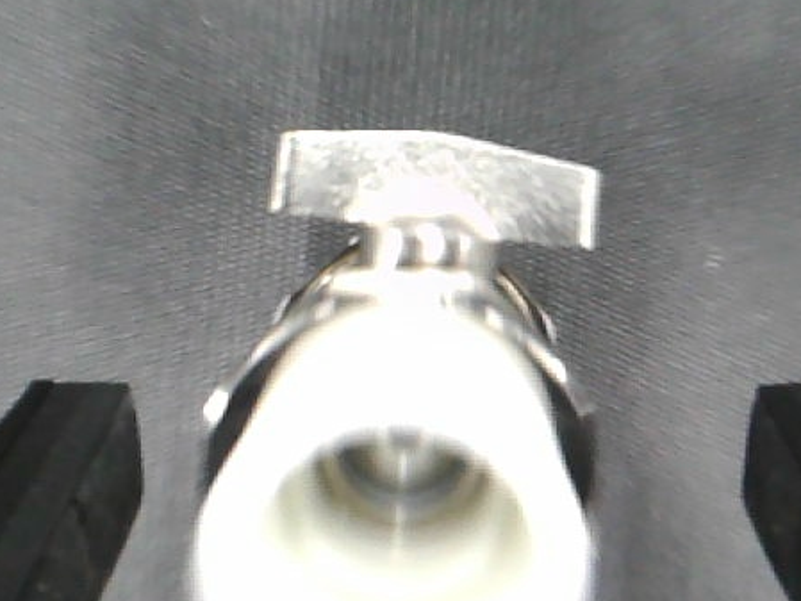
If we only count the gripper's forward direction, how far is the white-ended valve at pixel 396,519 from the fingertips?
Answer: 0.8 cm
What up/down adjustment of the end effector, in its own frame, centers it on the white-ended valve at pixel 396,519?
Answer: down 2.2 cm
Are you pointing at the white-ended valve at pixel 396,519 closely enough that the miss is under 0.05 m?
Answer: yep
